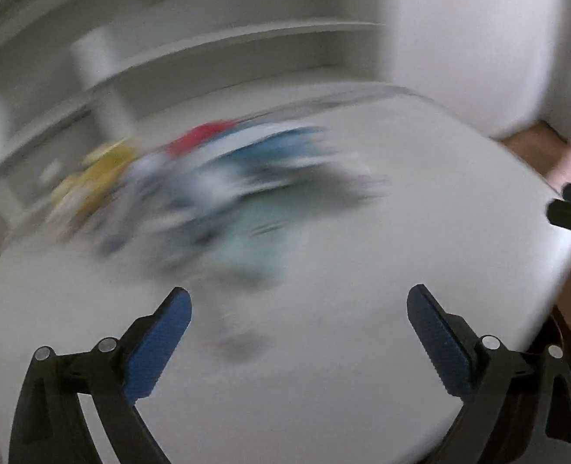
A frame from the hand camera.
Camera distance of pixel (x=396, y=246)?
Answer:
20.7 centimetres
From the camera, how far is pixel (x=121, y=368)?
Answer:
5.9 centimetres
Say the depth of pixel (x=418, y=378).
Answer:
13.9 centimetres
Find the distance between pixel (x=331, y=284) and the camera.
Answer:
19.3 centimetres
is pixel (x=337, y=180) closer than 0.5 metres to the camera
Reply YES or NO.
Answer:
YES
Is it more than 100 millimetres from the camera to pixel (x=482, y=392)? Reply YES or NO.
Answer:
NO
